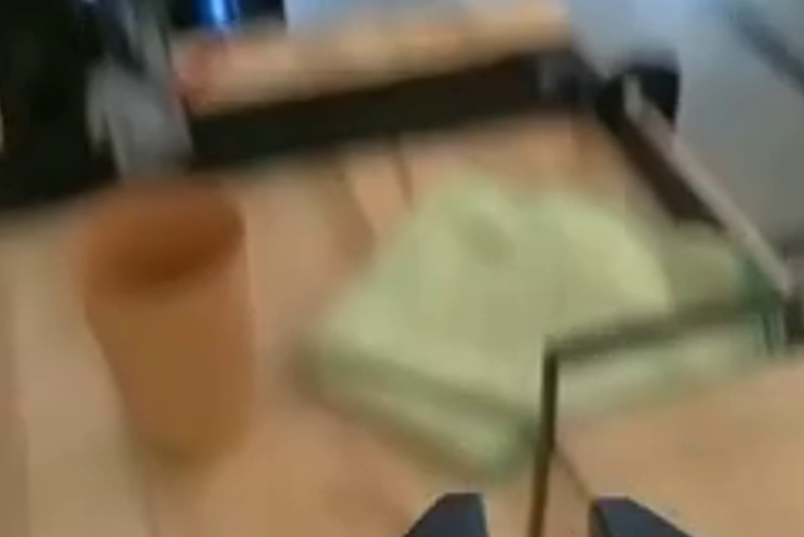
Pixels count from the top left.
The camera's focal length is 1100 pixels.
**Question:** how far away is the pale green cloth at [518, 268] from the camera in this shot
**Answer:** 26 inches

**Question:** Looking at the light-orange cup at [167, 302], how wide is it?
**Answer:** 3 inches

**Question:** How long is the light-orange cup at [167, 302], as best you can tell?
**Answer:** 6 inches

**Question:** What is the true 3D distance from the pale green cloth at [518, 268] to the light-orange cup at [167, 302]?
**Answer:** 9 inches

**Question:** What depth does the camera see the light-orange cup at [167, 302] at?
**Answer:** 19 inches

